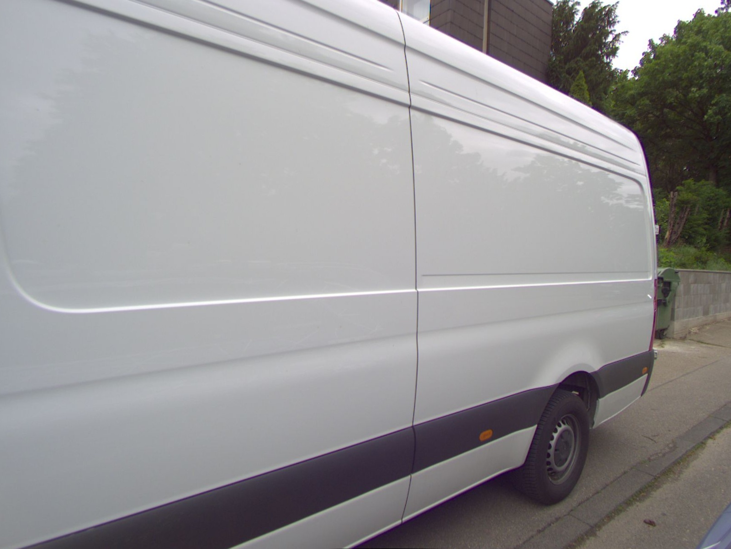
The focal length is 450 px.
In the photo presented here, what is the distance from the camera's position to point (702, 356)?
281 inches

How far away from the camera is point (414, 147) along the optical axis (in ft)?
5.54

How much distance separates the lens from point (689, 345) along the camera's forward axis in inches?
317

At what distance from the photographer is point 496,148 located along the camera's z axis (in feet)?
7.75

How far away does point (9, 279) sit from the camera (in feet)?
3.47

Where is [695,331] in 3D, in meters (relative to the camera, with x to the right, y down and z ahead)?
(7.11, 1.18, 9.42)

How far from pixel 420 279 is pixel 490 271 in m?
0.42

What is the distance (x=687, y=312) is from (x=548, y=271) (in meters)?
9.24

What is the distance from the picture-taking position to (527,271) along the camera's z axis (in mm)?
2524

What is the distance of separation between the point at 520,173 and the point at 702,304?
1040 centimetres

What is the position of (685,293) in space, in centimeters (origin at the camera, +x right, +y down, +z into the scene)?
(689, 40, 942)

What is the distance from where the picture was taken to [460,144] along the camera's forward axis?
6.76 feet

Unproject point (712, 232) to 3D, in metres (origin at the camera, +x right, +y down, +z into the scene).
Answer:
(14.82, -1.71, 18.55)

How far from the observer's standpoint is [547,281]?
2576 millimetres

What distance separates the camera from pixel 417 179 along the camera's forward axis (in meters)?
1.73

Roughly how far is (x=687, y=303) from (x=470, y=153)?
9.96 metres
